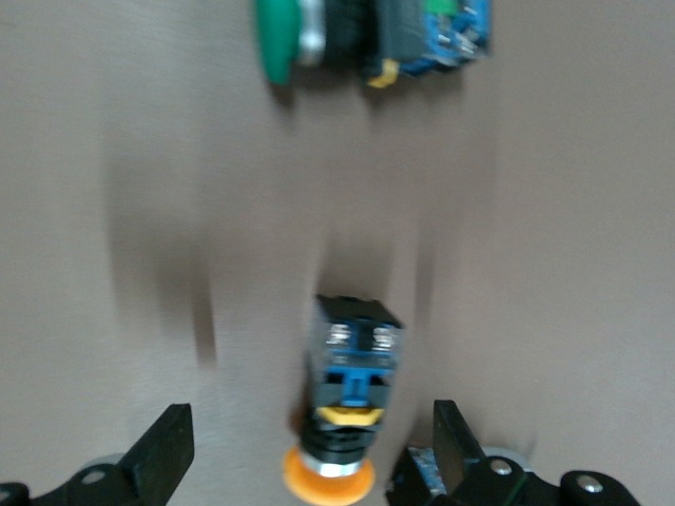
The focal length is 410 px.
### depth from camera for the yellow-orange-capped button seen at [348, 392]
I need it in cm. Tell me briefly.
Approximately 15.2 cm.

### Estimate how far from the lens the spot at [377, 318] is. I need it in cm. Tell me briefly.
That's 15.4 cm.

### How much distance separates the camera from the spot at [385, 352] in cm? Tell me briefly.
It's roughly 15.1 cm from the lens.

### What depth would a depth sensor at the camera report for the spot at [321, 313] in cm? Tell me briefly.
Close to 15.9 cm.

### closer one? the spot at [627, 357] / the spot at [264, 296]
Tell me briefly.
The spot at [264, 296] sits closer.

### camera to the spot at [256, 172] distance pls
I need it in cm. Tell me briefly.
Somewhere near 15.9 cm.

### How far is the spot at [485, 105] from where the picture was taken in cm? Tell me briefly.
Around 17.3 cm.

